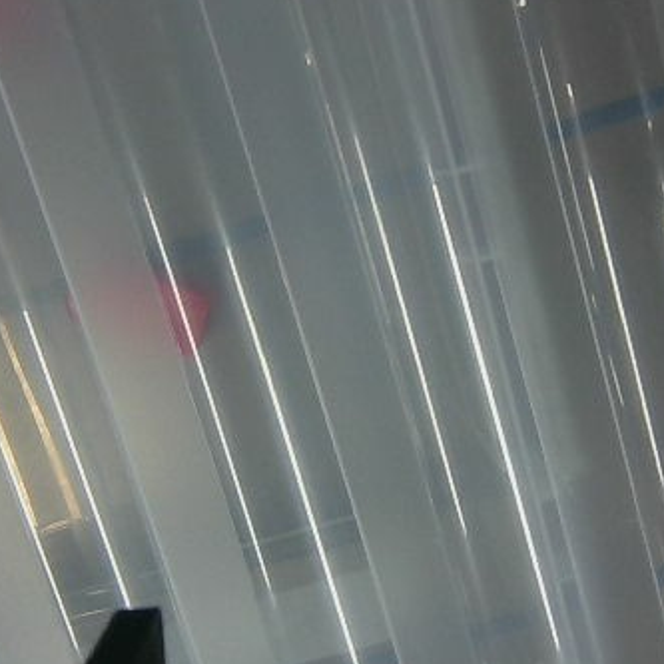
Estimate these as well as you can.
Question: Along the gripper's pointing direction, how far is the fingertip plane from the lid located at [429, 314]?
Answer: 11.8 inches

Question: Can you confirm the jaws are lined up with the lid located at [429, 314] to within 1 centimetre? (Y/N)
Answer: N

